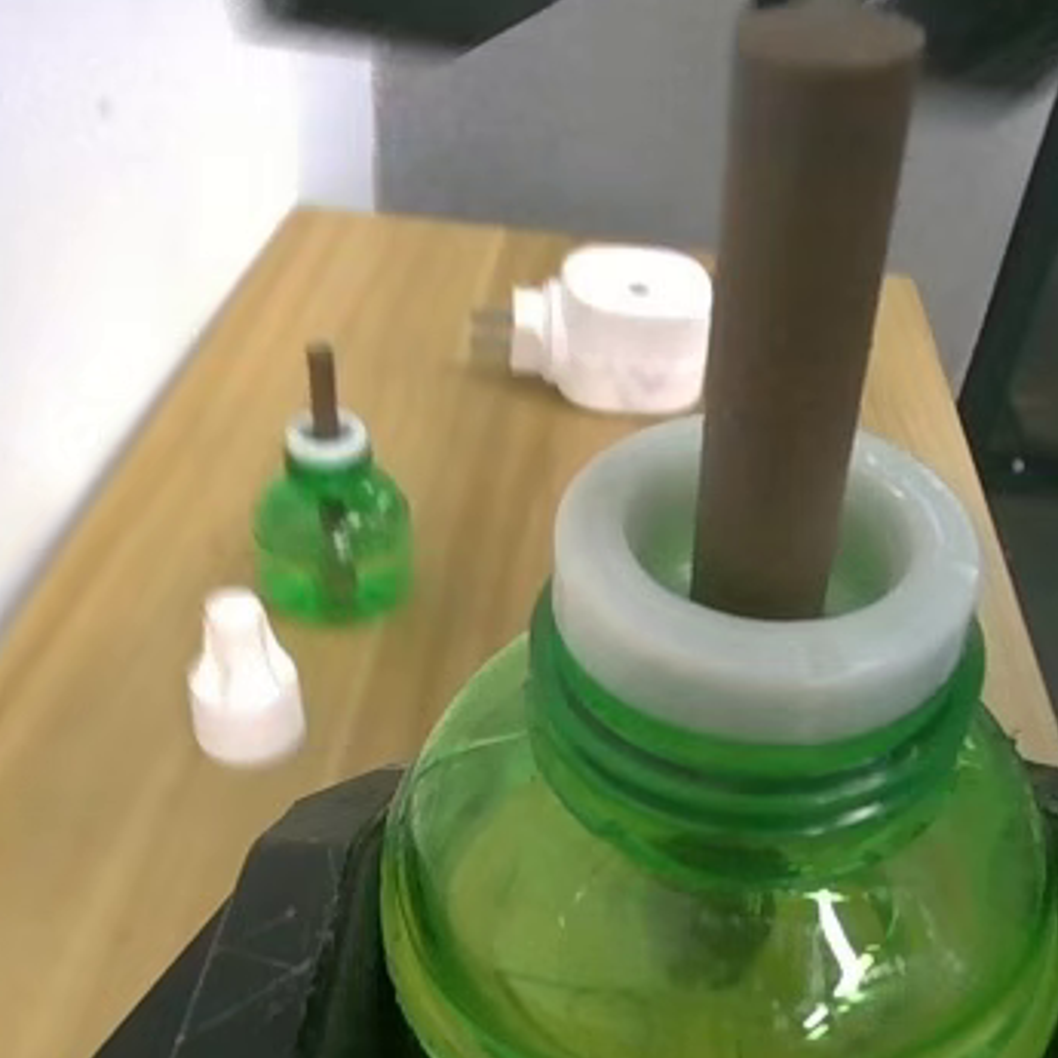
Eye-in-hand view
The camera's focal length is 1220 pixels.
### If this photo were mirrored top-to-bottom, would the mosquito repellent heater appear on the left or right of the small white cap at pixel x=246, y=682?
right

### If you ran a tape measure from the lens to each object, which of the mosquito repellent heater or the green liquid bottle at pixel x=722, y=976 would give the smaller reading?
the green liquid bottle

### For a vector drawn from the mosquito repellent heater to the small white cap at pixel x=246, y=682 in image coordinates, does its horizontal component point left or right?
left

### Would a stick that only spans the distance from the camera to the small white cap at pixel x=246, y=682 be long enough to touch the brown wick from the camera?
yes

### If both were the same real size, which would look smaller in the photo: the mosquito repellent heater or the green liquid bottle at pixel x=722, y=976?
the mosquito repellent heater

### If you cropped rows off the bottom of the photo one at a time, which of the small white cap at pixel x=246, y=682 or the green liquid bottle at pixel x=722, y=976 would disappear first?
the green liquid bottle

